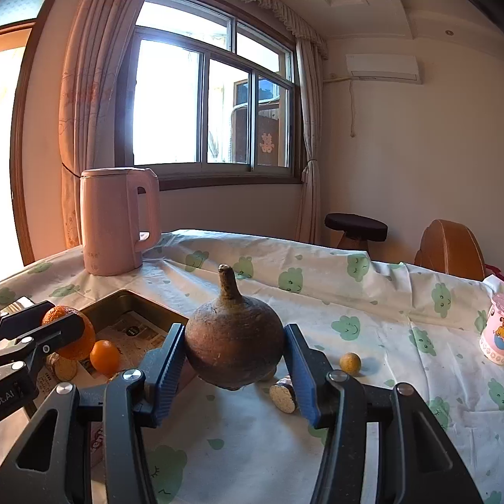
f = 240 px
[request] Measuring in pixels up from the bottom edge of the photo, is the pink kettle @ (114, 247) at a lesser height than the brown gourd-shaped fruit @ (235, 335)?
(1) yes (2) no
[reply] (2)
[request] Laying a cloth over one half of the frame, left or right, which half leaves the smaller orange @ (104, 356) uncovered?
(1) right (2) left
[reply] (1)
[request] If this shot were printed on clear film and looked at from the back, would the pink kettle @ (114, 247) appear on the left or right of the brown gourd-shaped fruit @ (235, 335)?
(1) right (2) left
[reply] (1)
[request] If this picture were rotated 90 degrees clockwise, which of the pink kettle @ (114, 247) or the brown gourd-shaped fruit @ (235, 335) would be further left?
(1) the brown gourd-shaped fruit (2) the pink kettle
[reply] (1)
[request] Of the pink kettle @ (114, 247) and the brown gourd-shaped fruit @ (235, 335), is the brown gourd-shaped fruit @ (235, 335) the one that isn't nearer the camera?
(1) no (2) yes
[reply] (1)
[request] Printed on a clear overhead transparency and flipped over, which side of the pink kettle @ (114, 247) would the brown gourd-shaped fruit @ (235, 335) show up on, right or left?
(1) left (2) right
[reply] (1)
